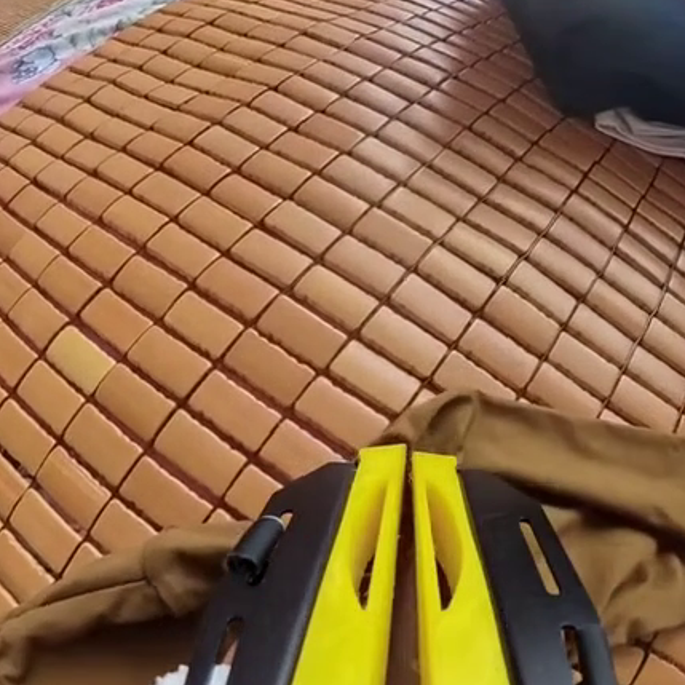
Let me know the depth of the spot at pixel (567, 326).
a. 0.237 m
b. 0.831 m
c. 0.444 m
a. 0.237 m

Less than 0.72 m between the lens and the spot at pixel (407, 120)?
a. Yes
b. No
a. Yes

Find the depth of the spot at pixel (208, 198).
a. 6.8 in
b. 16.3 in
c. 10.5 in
c. 10.5 in

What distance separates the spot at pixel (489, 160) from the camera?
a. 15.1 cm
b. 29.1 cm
b. 29.1 cm

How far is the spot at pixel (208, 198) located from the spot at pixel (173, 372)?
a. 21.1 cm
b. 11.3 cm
b. 11.3 cm

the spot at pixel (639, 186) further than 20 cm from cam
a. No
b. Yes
b. Yes

